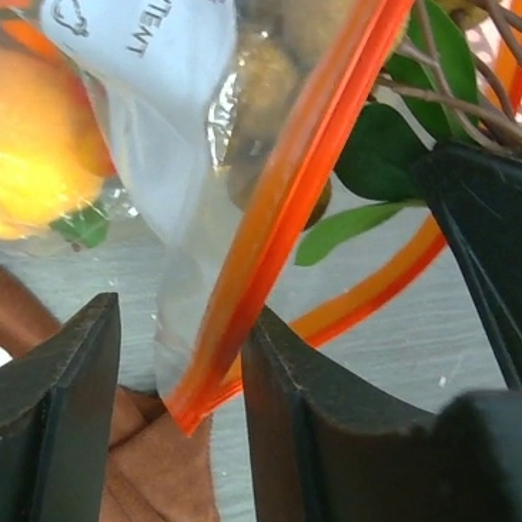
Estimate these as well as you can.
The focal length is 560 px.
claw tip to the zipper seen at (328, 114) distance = 6.5 cm
